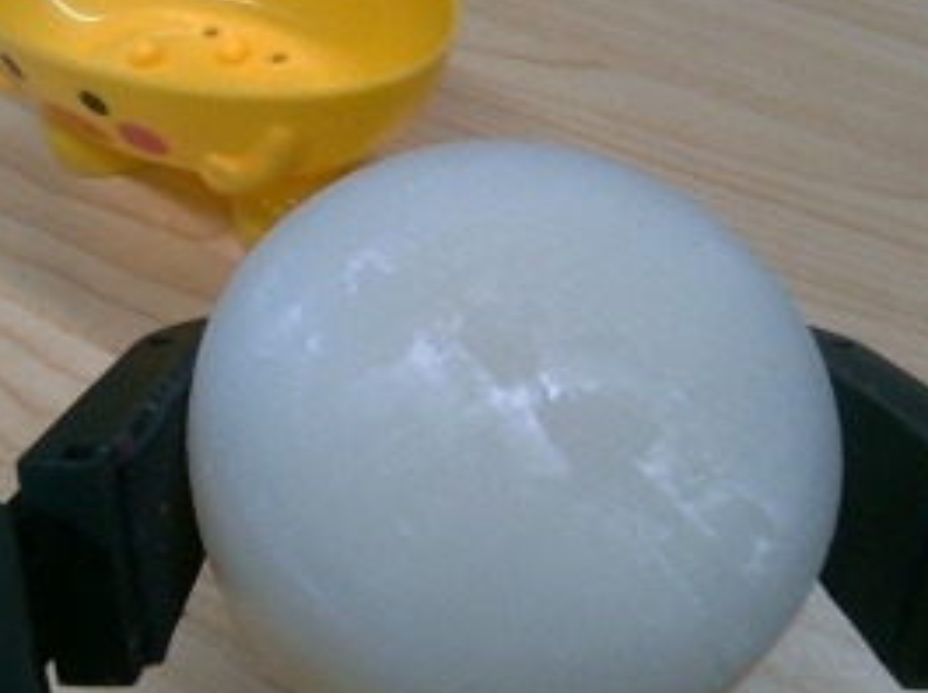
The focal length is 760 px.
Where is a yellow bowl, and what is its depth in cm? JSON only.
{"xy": [222, 50], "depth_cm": 18.5}
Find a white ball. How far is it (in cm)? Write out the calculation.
Location: (516, 428)
Endpoints: (190, 449), (838, 449)
Size in the image = 838 - 190 = 648 px
Real size ~ 6.2 cm
Depth = focal length * real size / size in the image = 760 * 6.2 / 648 = 7.3 cm
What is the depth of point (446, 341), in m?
0.07
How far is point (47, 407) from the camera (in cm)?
16.1
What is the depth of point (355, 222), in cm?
7.6
